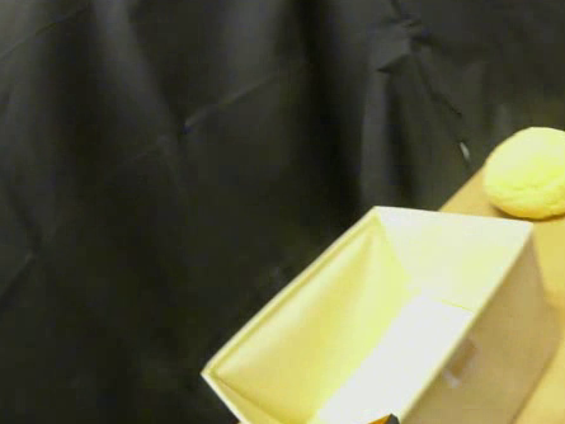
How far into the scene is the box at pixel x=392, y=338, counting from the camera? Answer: I'd estimate 44.5 cm.
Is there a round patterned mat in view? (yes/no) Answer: no
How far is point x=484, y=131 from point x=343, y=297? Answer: Straight line: 74.1 cm.
